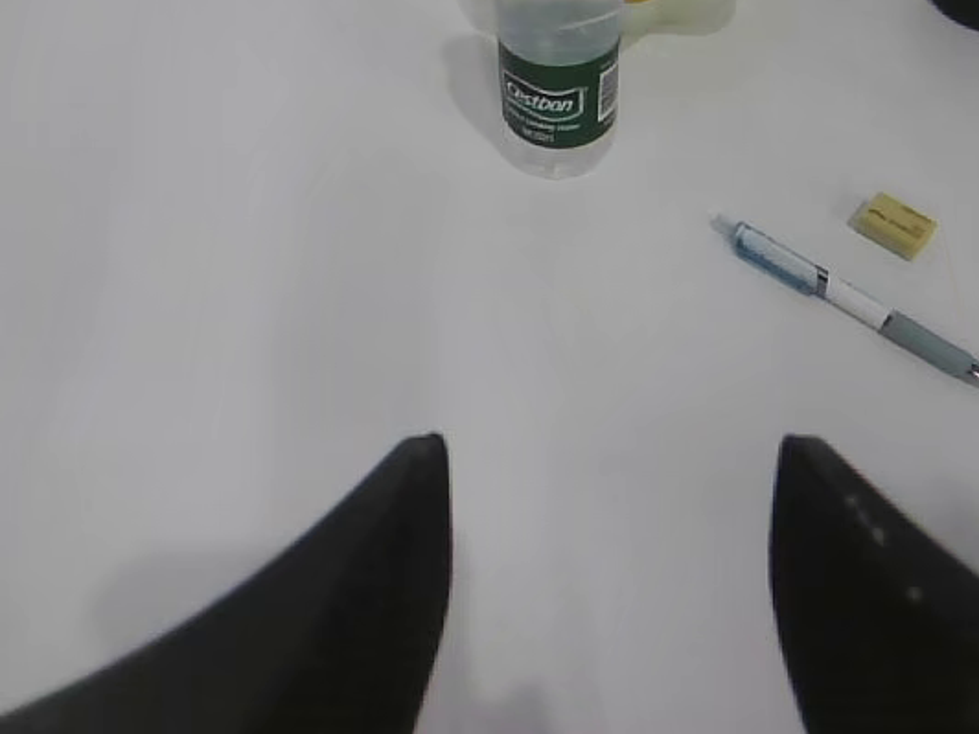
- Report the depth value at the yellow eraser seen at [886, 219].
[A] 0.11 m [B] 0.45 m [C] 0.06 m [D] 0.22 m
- [B]
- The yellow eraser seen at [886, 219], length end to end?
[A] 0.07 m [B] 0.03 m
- [B]
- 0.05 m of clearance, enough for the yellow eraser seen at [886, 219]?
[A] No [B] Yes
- [B]
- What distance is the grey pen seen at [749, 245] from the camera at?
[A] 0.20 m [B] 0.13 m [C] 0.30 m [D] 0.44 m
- [D]
